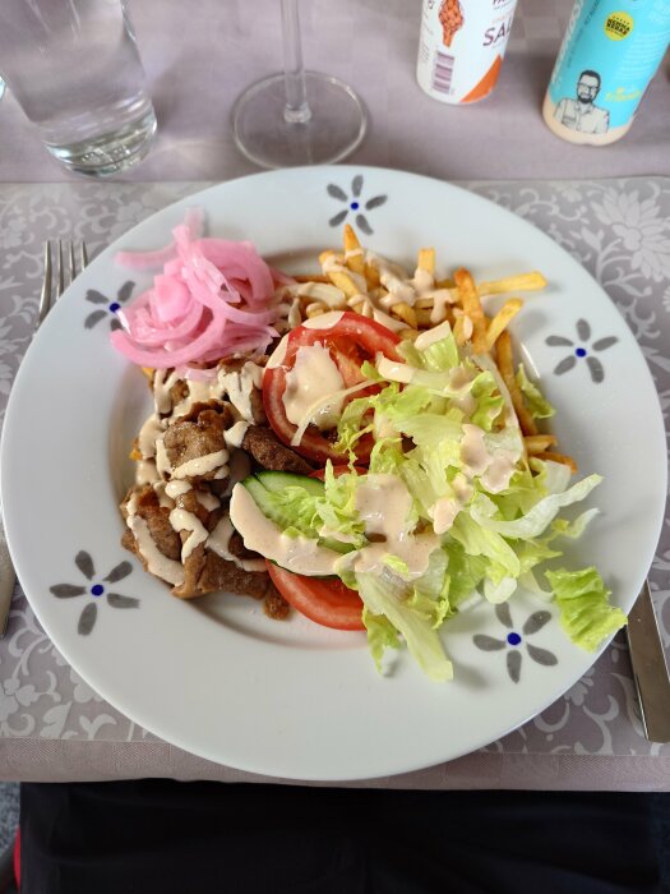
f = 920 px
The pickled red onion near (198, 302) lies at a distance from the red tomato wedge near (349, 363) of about 69 mm.
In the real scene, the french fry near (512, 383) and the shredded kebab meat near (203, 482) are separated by 131 mm, point to point.
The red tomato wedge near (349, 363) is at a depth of 376 mm.
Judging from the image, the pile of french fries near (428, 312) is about 139 mm long.
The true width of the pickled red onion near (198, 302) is 75 mm.
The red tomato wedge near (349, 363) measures 61 mm across.
